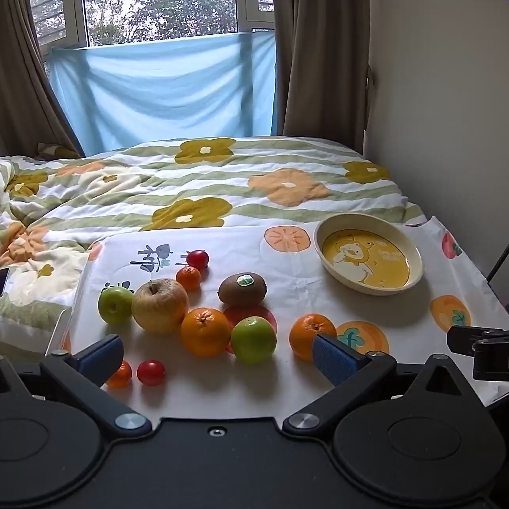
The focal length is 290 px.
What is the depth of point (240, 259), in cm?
47.3
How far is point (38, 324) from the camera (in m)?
0.618
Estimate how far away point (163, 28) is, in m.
1.171
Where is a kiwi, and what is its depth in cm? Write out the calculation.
Pixel: (245, 289)
Endpoints: (219, 288), (266, 288)
Apparent size = 266 − 219 = 47 px
Real size ≈ 6.4 cm
Distance = focal length × real size / apparent size = 290 × 6.4 / 47 = 39.5 cm
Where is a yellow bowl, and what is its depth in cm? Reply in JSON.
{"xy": [335, 223], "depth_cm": 49.6}
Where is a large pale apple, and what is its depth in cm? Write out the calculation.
Pixel: (159, 303)
Endpoints: (131, 306), (187, 306)
Apparent size = 187 − 131 = 56 px
Real size ≈ 6.8 cm
Distance = focal length × real size / apparent size = 290 × 6.8 / 56 = 35.2 cm
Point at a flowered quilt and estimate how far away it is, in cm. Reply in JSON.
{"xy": [35, 217], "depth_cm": 96.3}
